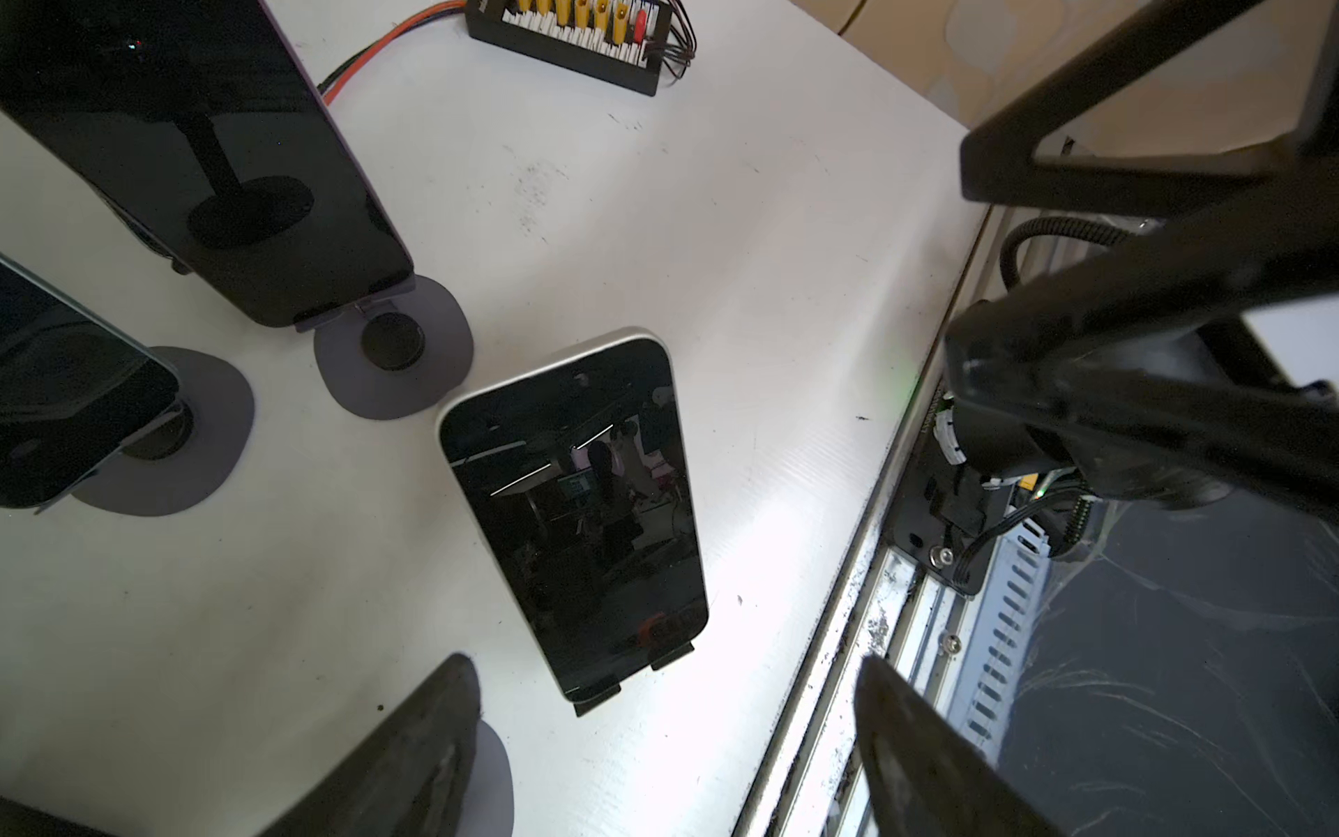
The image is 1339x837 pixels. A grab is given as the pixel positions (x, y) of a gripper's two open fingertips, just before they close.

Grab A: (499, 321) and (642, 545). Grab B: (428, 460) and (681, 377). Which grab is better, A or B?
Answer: B

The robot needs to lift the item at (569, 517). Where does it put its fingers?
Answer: [[468, 555], [704, 474]]

